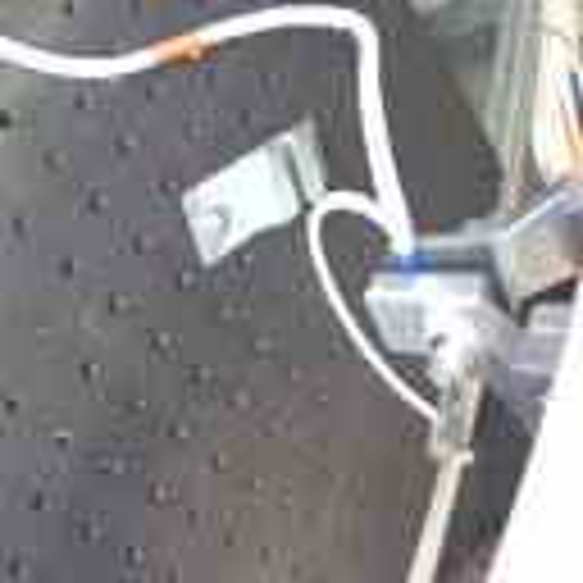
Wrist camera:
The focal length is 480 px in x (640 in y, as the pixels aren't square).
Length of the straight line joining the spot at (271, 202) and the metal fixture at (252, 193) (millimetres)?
14 millimetres
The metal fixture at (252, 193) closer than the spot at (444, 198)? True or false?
true
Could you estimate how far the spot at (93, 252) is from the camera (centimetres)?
19.9 centimetres
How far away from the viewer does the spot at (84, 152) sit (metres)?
0.196 metres
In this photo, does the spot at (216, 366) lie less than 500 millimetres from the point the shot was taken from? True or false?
true
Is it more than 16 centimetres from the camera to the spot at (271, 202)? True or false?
true
